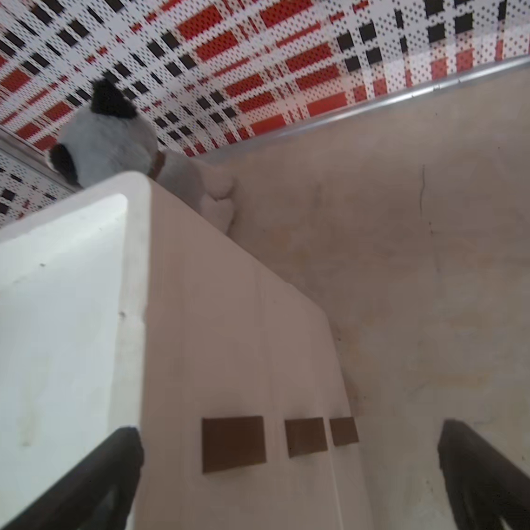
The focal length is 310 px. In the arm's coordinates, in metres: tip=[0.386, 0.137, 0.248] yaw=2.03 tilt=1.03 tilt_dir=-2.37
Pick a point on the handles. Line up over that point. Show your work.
Handles: pixel (289, 433)
Going straight down, the gripper lands at: (409, 453)
Error right in the image ≈ -0.051 m
Error up in the image ≈ 0.011 m
Image right, in the arm's axes = (cos(yaw), sin(yaw)) = (cos(2.03), sin(2.03)) = (-0.443, 0.896)
Image up, in the arm's axes = (-sin(yaw), cos(yaw)) = (-0.896, -0.443)
Move = error right * image right + error up * image up = -0.051 * (-0.443, 0.896) + 0.011 * (-0.896, -0.443) = (0.013, -0.051) m
Target = tip + move = (0.386, 0.137) + (0.013, -0.051) = (0.399, 0.086) m
Length of the move = sqrt(0.013^2 + (-0.051)^2) = 0.053 m
Lined up already (within 0.02 m)? 0.053 >= 0.02, so no
